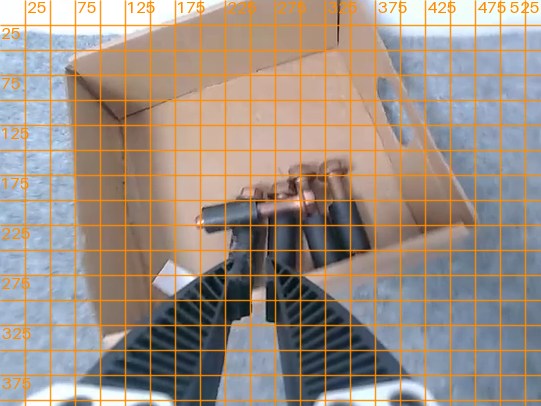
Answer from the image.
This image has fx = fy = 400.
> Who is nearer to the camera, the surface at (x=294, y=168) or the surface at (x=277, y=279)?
The surface at (x=277, y=279)
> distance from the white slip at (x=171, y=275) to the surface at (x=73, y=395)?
20.4 cm
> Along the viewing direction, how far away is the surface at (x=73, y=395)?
7.4 cm
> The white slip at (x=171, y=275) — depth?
27.4 cm
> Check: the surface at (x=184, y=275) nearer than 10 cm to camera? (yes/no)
No
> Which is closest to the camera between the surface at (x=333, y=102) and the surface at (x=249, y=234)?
The surface at (x=249, y=234)
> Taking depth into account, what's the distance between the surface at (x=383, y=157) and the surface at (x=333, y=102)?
5.8 cm
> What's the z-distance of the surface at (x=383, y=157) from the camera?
28.2 cm
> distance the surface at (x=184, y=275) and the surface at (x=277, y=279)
16.7 cm
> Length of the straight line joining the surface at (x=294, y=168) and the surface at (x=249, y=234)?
5.3 cm
